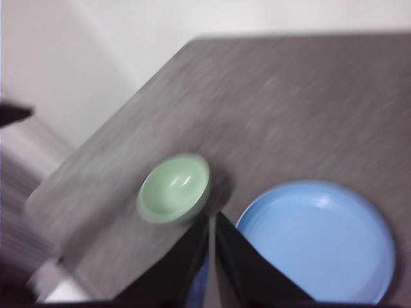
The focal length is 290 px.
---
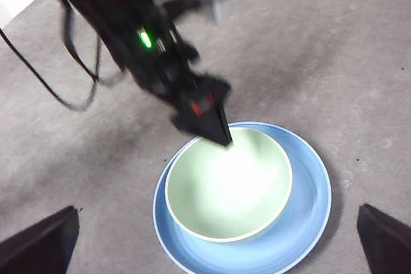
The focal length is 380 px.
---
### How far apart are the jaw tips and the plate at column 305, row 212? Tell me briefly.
roughly 12.6 in

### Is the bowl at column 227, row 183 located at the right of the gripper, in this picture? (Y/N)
Y

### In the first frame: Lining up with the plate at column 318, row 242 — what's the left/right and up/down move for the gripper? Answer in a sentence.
Correction is 5.8 in to the right and 7.4 in down.

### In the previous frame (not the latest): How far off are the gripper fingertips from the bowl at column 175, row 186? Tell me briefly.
Approximately 17.7 in.

